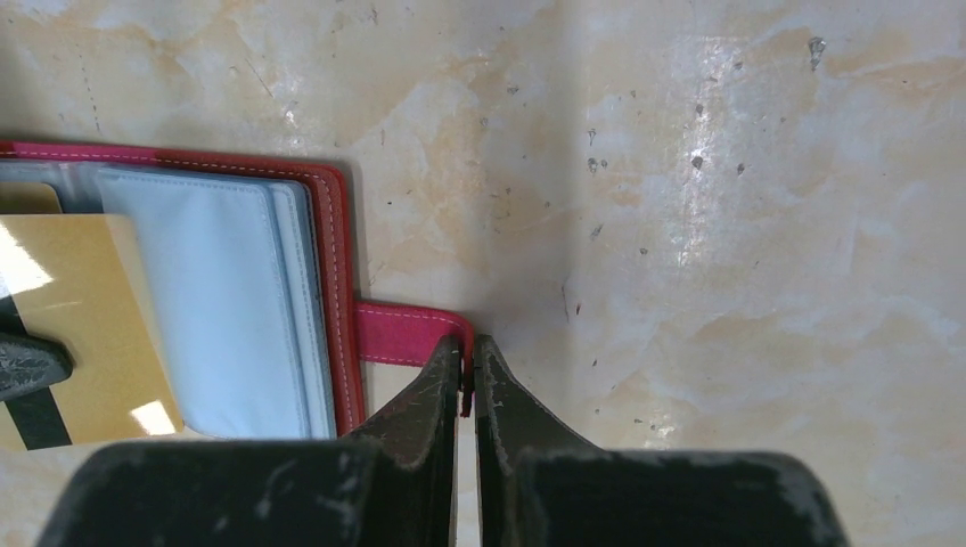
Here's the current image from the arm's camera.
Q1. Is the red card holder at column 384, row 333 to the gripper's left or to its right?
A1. Left.

